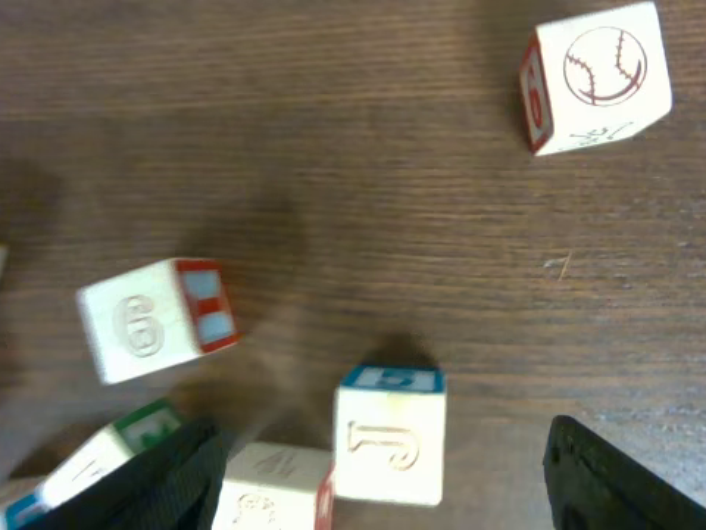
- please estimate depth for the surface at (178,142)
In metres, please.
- 0.175 metres
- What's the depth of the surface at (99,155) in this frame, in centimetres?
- 18.0 centimetres
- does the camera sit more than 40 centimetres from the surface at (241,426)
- no
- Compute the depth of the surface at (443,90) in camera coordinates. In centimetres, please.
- 15.9 centimetres
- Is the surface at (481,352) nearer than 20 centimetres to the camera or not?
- yes
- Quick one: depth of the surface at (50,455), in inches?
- 7.2 inches
